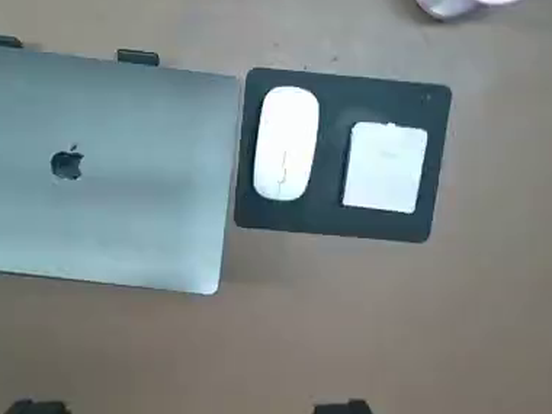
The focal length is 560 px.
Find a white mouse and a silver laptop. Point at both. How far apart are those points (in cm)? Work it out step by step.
White mouse: pixel (283, 143), depth ≈ 55.2 cm
Silver laptop: pixel (63, 182), depth ≈ 51.6 cm
Offset across the image ≈ 21.0 cm
Depth offset = 55.2 - 51.6 = 3.6 cm
Straight-line distance = sqrt(offset across the image^2 + depth offset^2) = sqrt(21.0^2 + 3.6^2) = 21.3 cm
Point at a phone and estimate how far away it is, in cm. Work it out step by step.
Pixel: (384, 167)
Edge pixels: (378, 209), (390, 124)
Size in pixels = sqrt((390 - 378)^2 + (209 - 124)^2) = 86 px
Physical size ≈ 8.7 cm
Depth = focal length * physical size / size in pixels = 560 * 8.7 / 86 = 56.7 cm
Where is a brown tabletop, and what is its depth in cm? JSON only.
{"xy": [514, 363], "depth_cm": 62.3}
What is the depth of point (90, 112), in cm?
52.6
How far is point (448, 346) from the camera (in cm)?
62.0
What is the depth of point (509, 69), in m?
0.561
